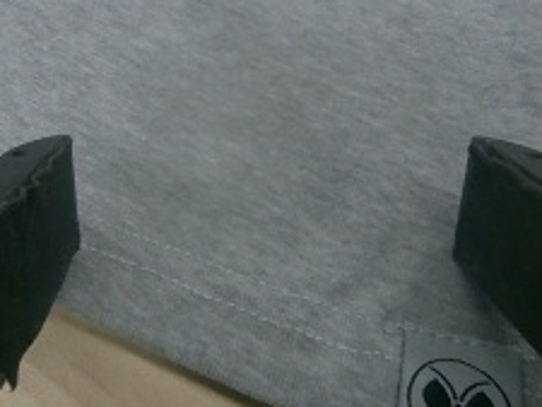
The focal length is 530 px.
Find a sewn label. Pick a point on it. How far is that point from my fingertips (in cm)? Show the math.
Where the fingertips would meet: at (259, 157), depth ≈ 11.2 cm
Sewn label: at (461, 374), depth ≈ 10.0 cm
Forward = object depth − fingertip depth = 10.0 − 11.2 = -1.2 cm
Right of the fingertips ≈ 3.8 cm
Down from the fingertips ≈ 4.1 cm
Total distance = √(forward² + right² + down²) = √((-1.2)² + 3.8² + 4.1²) = 5.7 cm
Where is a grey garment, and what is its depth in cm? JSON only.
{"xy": [271, 10], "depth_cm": 14.2}
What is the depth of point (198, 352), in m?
0.11
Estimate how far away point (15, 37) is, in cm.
14.4
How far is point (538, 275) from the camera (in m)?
0.07
